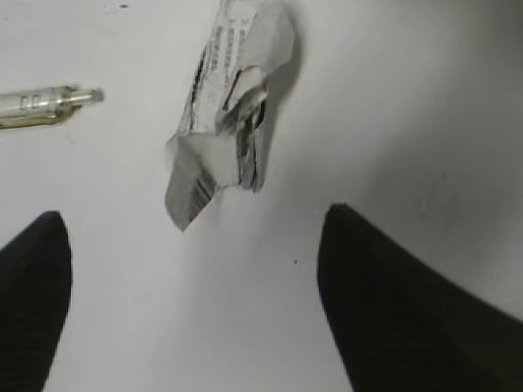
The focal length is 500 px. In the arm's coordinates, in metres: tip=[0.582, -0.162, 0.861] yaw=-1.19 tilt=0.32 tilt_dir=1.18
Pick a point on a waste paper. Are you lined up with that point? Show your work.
Waste paper: pixel (229, 112)
Where the gripper would land: (236, 172)
Gap right in the picture ≈ -0.001 m
Gap up in the picture ≈ 0.025 m
Picture right, in the arm's axes = (cos(yaw), sin(yaw)) = (cos(-1.19), sin(-1.19)) = (0.372, -0.928)
Picture up, in the arm's axes = (-sin(yaw), cos(yaw)) = (0.928, 0.372)
Move = gap right × picture right + gap up × picture up = -0.001 × (0.372, -0.928) + 0.025 × (0.928, 0.372) = (0.023, 0.010) m
Target = tip + move = (0.582, -0.162) + (0.023, 0.010) = (0.605, -0.152) m
Distance to move = √(0.023² + 0.010²) = 0.025 m
Lined up (within 0.02 m)? 0.025 ≥ 0.02, so no
